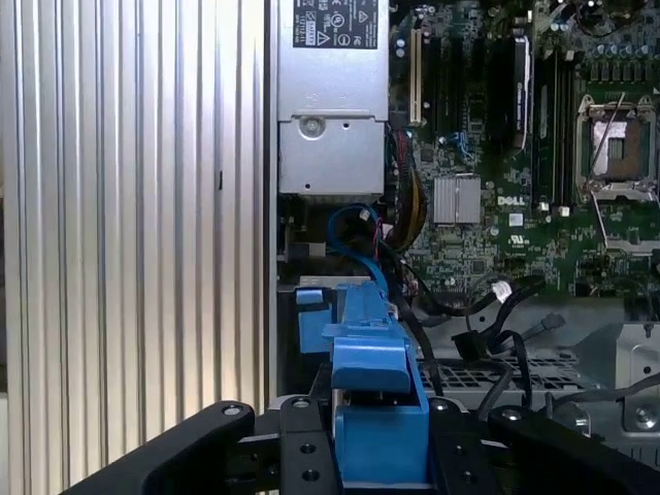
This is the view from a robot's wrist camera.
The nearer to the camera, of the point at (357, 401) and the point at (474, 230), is the point at (357, 401).
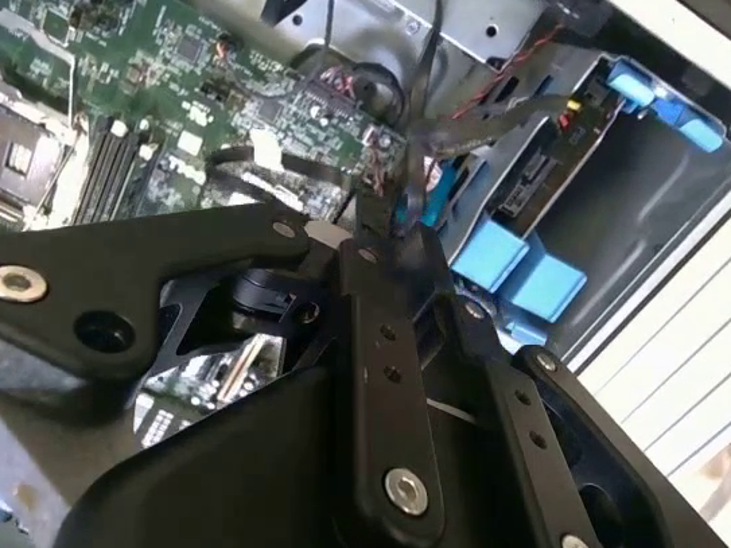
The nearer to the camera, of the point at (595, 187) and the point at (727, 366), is the point at (595, 187).
